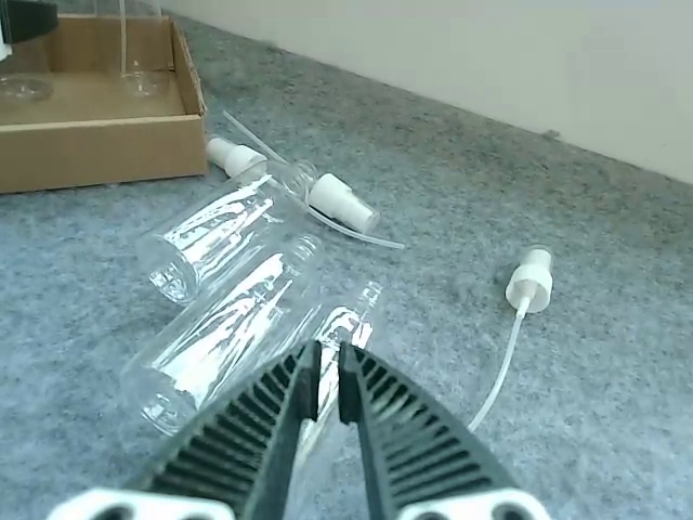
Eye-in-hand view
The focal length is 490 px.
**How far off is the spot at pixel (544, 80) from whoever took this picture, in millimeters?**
Close to 394 millimeters.

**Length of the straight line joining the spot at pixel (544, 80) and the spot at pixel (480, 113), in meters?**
About 0.06 meters apart.

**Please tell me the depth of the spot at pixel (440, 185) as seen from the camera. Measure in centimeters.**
It's about 34 centimeters away.

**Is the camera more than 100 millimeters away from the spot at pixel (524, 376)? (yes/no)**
yes

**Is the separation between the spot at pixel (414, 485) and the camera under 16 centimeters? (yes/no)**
yes

